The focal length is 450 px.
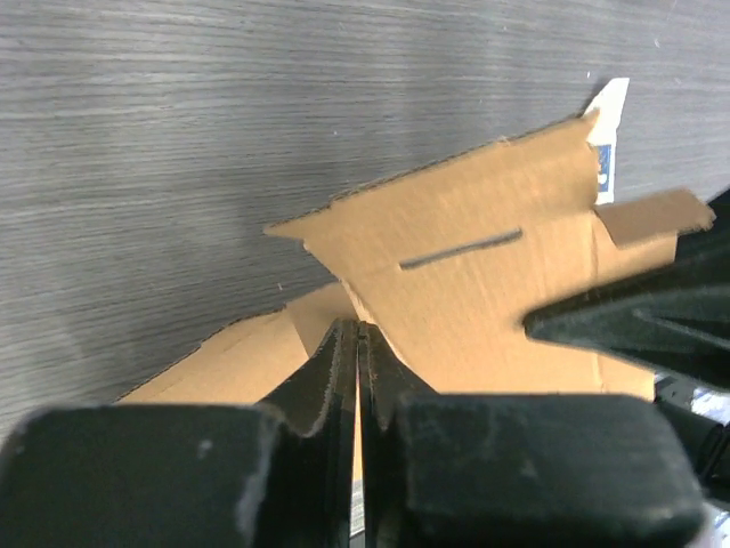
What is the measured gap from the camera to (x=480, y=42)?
273mm

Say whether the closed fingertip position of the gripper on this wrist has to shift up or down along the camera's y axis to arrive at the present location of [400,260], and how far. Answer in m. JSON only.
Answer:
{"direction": "up", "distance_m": 0.023}

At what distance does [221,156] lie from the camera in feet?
0.678

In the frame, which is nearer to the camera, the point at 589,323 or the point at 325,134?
the point at 589,323

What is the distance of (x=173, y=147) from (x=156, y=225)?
35mm

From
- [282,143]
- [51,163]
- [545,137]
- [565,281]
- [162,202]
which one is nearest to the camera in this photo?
[545,137]

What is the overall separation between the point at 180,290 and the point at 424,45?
0.616 ft

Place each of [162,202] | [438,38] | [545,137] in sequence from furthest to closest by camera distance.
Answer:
1. [438,38]
2. [162,202]
3. [545,137]

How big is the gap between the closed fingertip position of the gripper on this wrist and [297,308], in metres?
0.023

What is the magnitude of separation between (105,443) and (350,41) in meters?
0.238

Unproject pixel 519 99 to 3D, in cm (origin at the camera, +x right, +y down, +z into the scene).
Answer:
(10.3, -11.8, 29.9)

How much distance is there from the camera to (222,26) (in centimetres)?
19.7

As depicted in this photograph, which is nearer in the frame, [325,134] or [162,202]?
[162,202]

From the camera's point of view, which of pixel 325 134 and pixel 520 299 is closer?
pixel 520 299

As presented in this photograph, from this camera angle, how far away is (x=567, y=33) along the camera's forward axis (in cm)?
31.2

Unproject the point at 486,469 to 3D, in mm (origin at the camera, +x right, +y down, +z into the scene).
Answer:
(8, 13, 31)

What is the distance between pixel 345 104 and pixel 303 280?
0.095m

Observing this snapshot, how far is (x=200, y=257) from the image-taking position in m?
0.210

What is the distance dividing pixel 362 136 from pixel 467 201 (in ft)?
0.455

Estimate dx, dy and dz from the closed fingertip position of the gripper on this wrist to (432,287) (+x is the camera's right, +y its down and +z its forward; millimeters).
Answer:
(26, -15, 2)

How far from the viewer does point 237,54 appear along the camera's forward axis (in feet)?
0.663

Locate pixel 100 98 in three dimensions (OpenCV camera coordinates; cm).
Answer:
(-10.7, -7.1, 17.8)

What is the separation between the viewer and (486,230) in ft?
0.427

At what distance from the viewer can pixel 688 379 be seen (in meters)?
0.165

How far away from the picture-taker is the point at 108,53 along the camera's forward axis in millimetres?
177

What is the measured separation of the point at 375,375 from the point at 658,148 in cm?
42.3

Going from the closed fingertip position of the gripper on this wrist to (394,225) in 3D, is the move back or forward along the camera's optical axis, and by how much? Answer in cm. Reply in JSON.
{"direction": "back", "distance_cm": 2.4}
